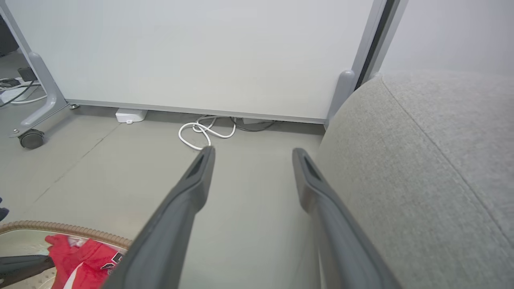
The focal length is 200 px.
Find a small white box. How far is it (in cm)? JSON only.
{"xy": [130, 116], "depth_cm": 70.0}
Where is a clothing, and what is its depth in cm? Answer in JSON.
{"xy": [80, 257], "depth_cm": 26.1}
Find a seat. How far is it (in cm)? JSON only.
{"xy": [421, 160], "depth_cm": 14.7}
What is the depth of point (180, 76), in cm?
57.8
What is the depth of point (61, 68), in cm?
59.7
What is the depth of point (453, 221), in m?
0.110
